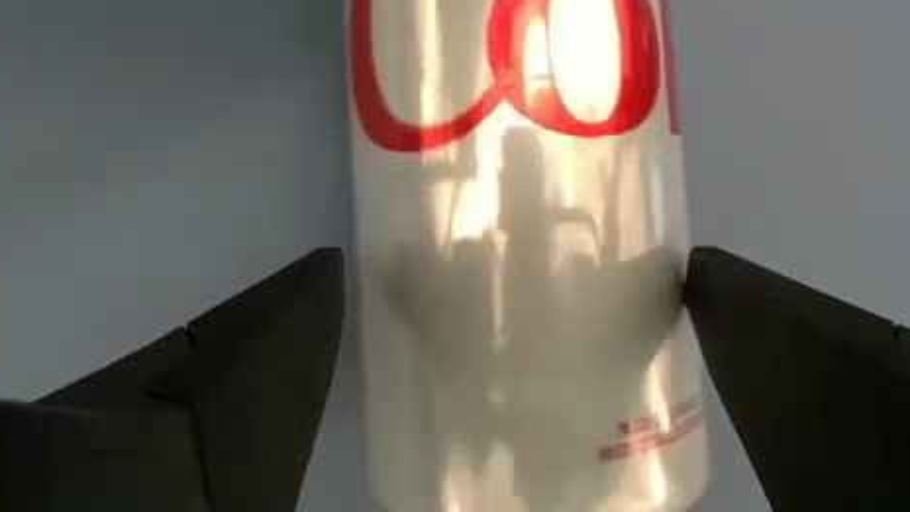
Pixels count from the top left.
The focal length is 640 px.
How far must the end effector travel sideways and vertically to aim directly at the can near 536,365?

0.1 in right / 0.3 in down

